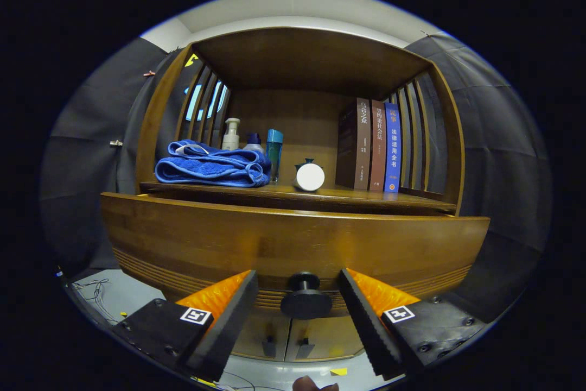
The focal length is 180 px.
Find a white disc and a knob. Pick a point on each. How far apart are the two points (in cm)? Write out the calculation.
White disc: at (310, 177), depth ≈ 22.3 cm
Knob: at (305, 297), depth ≈ 10.9 cm
Offset across the image ≈ 11.4 cm
Depth offset = 22.3 − 10.9 = 11.4 cm
Straight-line distance = √(offset across the image² + depth offset²) = √(11.4² + 11.4²) = 16.1 cm
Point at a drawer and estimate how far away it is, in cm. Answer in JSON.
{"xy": [294, 239], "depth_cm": 13.4}
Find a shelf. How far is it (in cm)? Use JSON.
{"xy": [299, 197], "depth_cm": 20.8}
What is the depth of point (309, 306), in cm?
11.1
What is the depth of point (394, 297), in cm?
8.4
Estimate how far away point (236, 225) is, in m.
0.130
